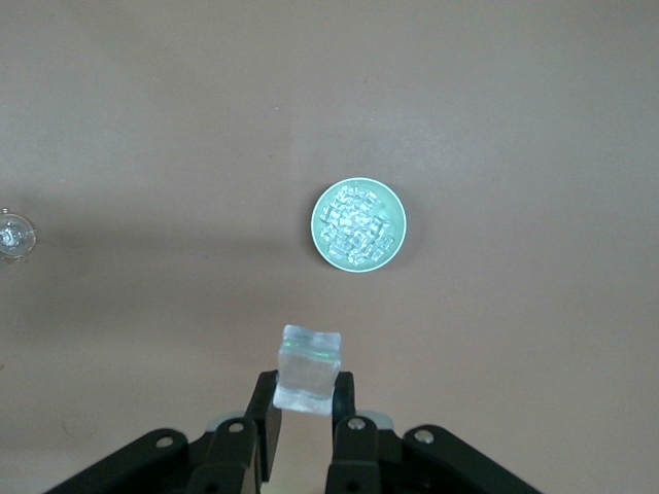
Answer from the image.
### Check whether the distance from the camera to pixel (76, 22) is below 0.4 meters. Return JSON.
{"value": false}

### How far is pixel (361, 394) from me, looking through this camera, in m? Return JSON.
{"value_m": 0.661}

### Is pixel (399, 114) or pixel (64, 445) the nearer one? Return JSON.
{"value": "pixel (399, 114)"}

### Give the depth of pixel (482, 389) relative to the camera. Report lengths in m. Return JSON.
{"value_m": 0.658}

### Estimate the camera's range to pixel (174, 245). Report lengths in m. Return JSON.
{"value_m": 0.620}

### How far is pixel (313, 142) from me, looking through this camera, in m? Return JSON.
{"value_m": 0.595}

